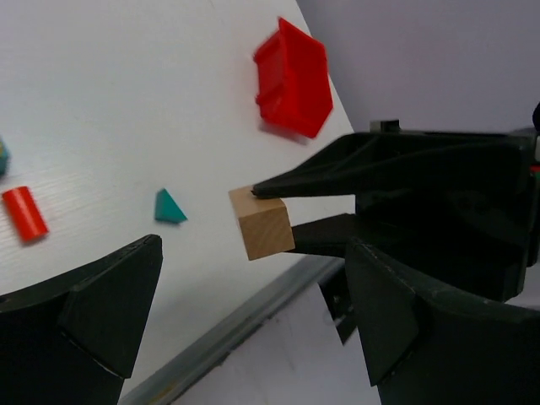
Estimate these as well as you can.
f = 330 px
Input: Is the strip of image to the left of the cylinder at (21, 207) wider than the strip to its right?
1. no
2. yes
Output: 1
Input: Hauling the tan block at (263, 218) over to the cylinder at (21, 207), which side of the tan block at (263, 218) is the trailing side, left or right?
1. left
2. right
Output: 2
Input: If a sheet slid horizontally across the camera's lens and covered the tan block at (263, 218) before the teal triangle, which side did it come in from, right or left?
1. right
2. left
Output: 1
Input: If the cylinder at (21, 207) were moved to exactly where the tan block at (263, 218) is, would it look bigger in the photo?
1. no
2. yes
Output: 2
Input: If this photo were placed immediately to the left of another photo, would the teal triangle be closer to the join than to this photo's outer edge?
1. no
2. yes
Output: 1
